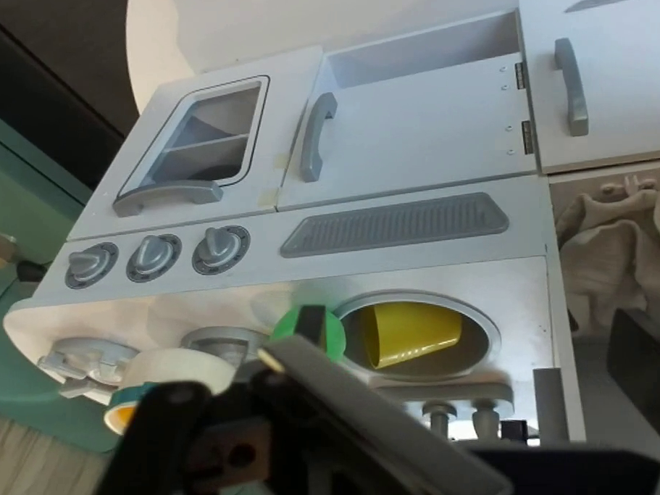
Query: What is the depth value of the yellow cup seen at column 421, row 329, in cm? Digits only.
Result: 47.4
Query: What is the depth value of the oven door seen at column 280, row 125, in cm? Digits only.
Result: 60.5
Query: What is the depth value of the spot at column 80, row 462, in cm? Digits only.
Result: 230.0
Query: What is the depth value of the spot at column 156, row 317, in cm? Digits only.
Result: 51.3
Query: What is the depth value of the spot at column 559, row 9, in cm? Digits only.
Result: 58.2
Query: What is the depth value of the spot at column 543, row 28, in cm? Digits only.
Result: 55.9
